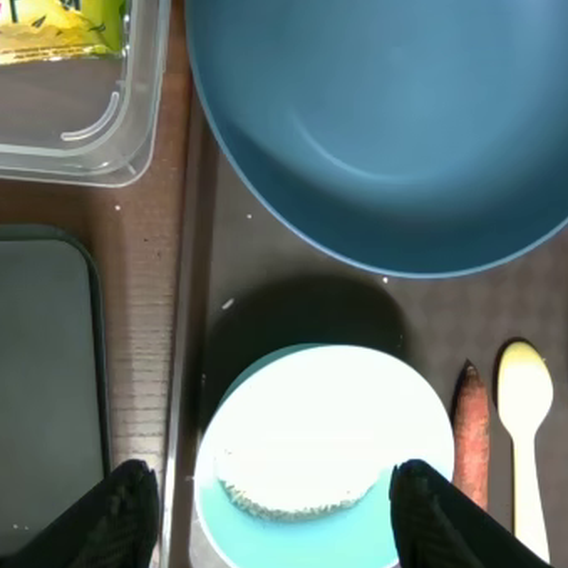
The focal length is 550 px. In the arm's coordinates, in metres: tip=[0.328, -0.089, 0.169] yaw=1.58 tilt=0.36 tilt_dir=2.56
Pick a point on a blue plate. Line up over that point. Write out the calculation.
Blue plate: at (424, 113)
Going straight down, the gripper lands at: (194, 310)
Gap right in the image ≈ 0.114 m
Gap up in the image ≈ 0.096 m
Image right, in the arm's axes = (cos(yaw), sin(yaw)) = (cos(1.58), sin(1.58)) = (-0.009, 1.000)
Image up, in the arm's axes = (-sin(yaw), cos(yaw)) = (-1.000, -0.009)
Move = gap right · image right + gap up · image up = 0.114 · (-0.009, 1.000) + 0.096 · (-1.000, -0.009) = (-0.097, 0.113) m
Goal = tip + move = (0.328, -0.089) + (-0.097, 0.113) = (0.231, 0.024) m
Length of the move = √((-0.097)² + 0.113²) = 0.149 m
Lined up already (within 0.02 m)? 0.149 ≥ 0.02, so no
